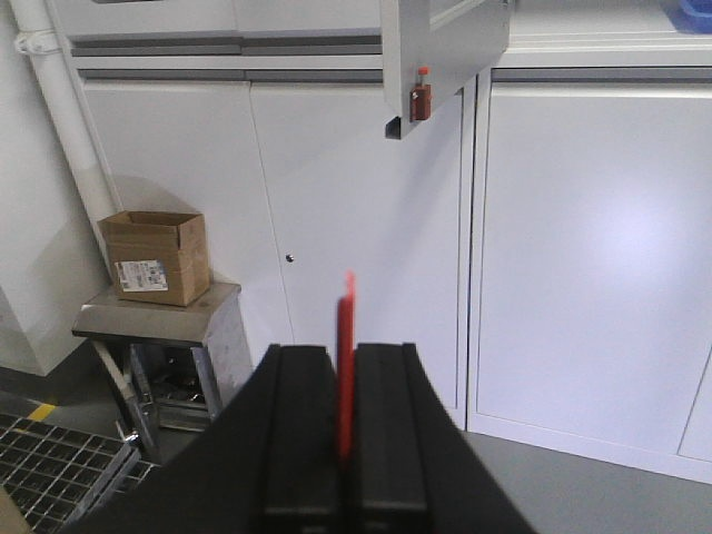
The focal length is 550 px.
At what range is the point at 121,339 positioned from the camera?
127.0 centimetres

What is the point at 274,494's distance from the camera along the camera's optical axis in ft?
0.237

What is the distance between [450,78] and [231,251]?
2.651 ft

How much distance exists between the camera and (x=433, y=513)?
68mm

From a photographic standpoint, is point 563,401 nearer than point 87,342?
Yes

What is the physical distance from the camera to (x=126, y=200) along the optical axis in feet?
4.539

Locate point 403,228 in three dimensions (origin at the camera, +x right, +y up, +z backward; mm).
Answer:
(123, 28, -1138)

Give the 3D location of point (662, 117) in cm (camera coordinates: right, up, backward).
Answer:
(49.6, 19.5, -86.3)

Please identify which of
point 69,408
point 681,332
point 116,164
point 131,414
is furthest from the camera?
point 69,408

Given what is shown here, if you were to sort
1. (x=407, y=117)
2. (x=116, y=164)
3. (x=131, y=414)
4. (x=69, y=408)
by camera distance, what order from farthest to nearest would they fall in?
(x=69, y=408) → (x=116, y=164) → (x=131, y=414) → (x=407, y=117)

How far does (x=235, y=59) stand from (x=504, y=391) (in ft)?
3.059

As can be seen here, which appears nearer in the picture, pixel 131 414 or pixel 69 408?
pixel 131 414

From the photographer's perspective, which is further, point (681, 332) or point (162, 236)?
point (162, 236)

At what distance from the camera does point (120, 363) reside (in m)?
1.265

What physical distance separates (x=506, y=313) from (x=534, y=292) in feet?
0.266

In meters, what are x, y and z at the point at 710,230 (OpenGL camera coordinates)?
(0.613, 0.019, -0.926)

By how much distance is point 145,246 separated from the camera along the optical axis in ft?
4.129

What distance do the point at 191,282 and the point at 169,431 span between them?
450mm

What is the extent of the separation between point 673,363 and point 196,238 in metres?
1.045

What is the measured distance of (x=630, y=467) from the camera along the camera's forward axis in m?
1.248

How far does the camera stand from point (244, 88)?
1105 millimetres

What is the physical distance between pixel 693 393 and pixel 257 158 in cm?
100.9

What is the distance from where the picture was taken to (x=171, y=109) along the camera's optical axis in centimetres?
119.1
